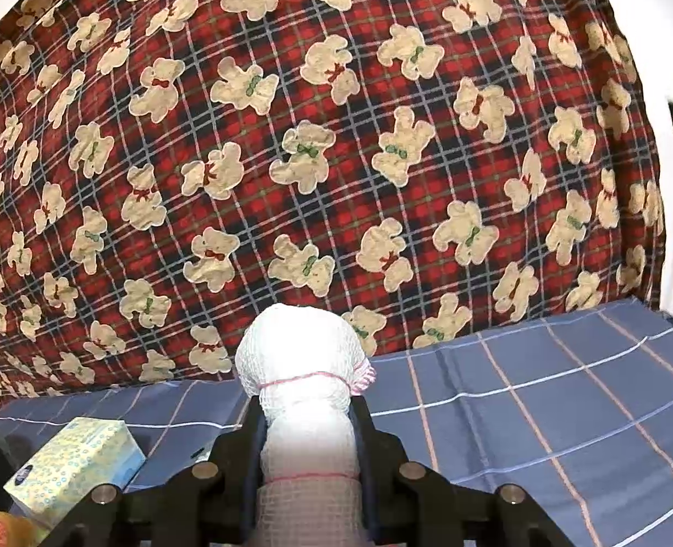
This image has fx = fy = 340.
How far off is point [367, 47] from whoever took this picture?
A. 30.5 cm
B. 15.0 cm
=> A.
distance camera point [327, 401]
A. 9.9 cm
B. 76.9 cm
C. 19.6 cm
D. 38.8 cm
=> A.
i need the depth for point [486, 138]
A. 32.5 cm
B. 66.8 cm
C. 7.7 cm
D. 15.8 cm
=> A.
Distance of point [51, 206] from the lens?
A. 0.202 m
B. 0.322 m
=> B.
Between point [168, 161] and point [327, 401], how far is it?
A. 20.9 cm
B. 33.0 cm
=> B.
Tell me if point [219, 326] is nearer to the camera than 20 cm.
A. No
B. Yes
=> A.
